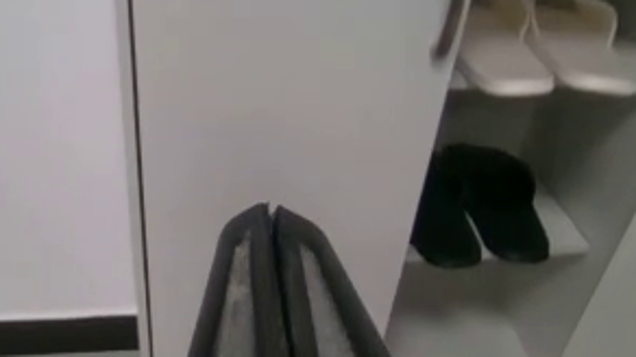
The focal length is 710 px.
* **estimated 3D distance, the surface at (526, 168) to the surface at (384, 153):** 0.366 m
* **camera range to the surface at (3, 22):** 0.824 m
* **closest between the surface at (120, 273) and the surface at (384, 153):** the surface at (384, 153)
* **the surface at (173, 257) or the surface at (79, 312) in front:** the surface at (173, 257)
